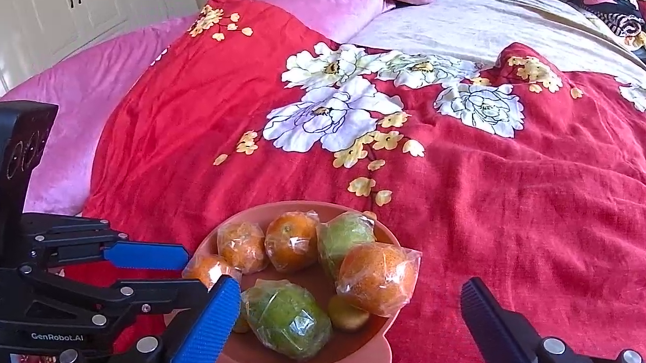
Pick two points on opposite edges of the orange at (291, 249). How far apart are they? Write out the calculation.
Real size: about 4.3 cm
Edge pixels: (291, 272), (292, 211)
Size in the image = sqrt((292 - 291)^2 + (272 - 211)^2) = 61 px
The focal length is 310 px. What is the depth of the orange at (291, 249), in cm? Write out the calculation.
Depth = focal length * real size / size in the image = 310 * 4.3 / 61 = 21.9 cm
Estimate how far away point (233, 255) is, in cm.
20.5
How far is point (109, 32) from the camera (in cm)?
158.1
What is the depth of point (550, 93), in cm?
30.1
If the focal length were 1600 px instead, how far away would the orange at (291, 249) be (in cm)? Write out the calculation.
Depth = focal length * real size / size in the image = 1600 * 4.3 / 61 = 112.8 cm
